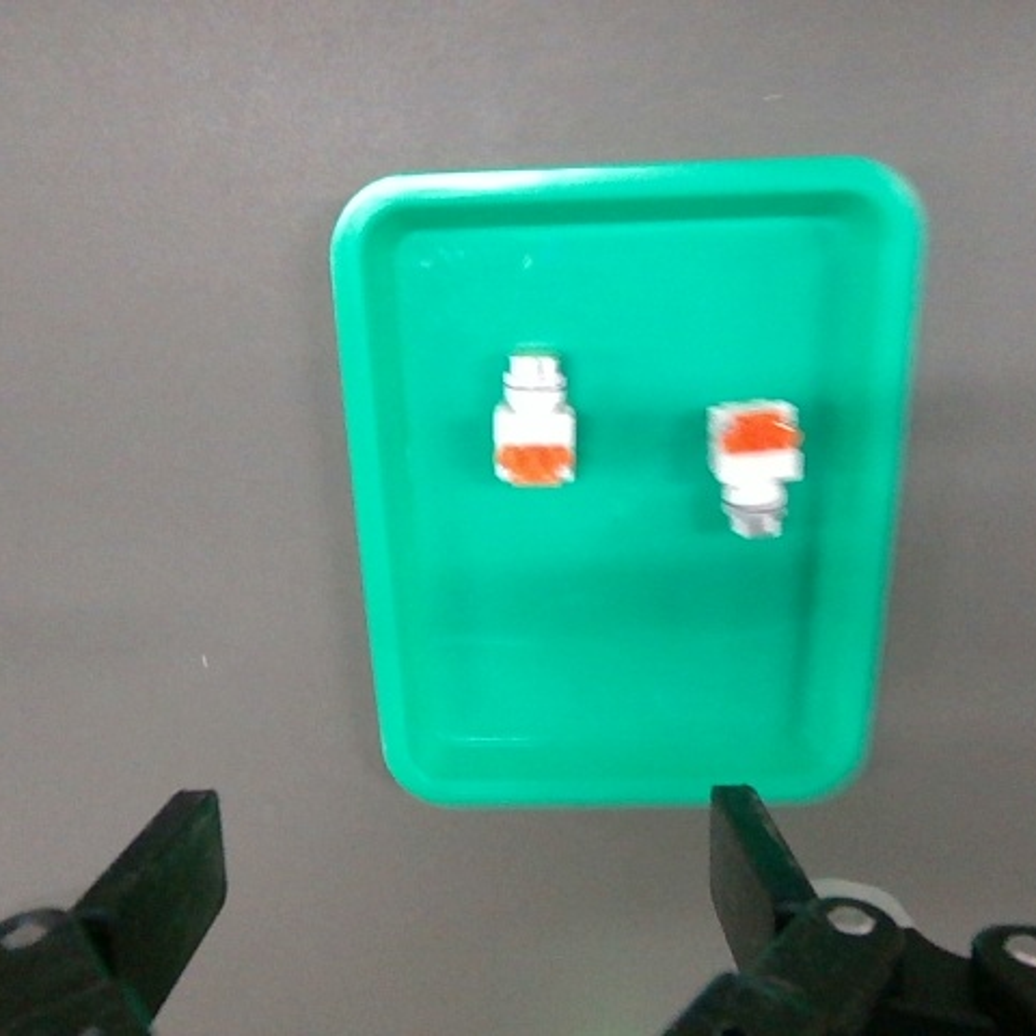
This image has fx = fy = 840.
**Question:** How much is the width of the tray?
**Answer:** about 10.6 inches

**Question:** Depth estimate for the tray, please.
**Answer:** about 17.8 inches

